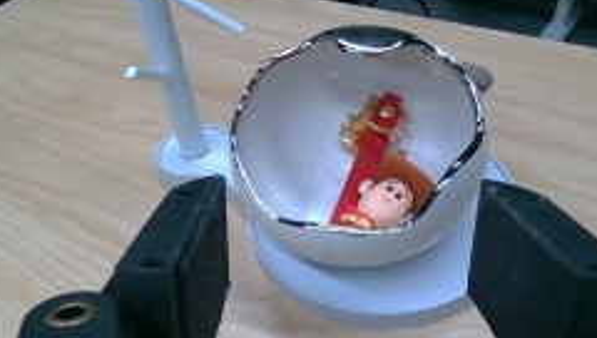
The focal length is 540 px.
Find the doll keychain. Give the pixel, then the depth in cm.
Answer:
[374, 187], 29.9 cm

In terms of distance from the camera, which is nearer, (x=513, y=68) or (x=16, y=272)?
(x=16, y=272)

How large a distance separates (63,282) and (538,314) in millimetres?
324

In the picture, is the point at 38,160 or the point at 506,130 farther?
the point at 38,160

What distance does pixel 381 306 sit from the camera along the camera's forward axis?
0.934ft

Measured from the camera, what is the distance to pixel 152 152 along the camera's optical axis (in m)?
0.425

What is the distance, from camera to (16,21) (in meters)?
0.623

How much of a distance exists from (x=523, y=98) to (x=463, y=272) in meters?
0.191

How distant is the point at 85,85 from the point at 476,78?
1.145 ft

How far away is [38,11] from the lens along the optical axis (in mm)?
634

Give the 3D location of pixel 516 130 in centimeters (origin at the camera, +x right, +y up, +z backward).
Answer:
(16.1, 2.8, -39.8)

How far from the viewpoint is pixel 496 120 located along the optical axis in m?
0.409

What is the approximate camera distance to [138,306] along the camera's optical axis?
0.072 m

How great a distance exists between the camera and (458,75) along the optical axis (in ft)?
0.916

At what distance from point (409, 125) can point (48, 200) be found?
265 mm

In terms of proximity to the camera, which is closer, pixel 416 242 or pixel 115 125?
pixel 416 242

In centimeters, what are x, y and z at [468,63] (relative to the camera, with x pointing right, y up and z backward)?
(14.6, 9.0, -46.6)

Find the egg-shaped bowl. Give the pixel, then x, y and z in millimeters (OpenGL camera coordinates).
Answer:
(279, 170), at (-11, -1, -338)

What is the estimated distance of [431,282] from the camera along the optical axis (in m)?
0.294
